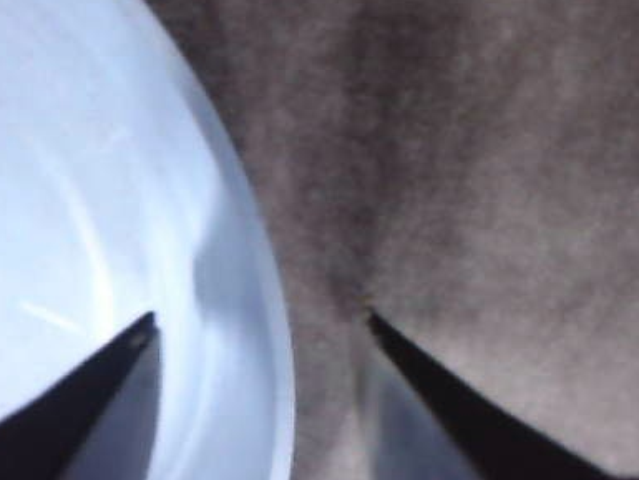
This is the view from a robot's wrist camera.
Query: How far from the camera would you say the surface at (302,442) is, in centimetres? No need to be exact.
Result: 15 centimetres
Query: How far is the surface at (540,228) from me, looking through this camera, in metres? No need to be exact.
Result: 0.13 metres
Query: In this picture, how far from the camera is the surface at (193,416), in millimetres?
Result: 143 millimetres
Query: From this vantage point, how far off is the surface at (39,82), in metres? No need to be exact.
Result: 0.12 metres
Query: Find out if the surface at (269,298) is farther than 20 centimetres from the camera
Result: no
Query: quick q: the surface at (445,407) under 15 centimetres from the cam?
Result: yes
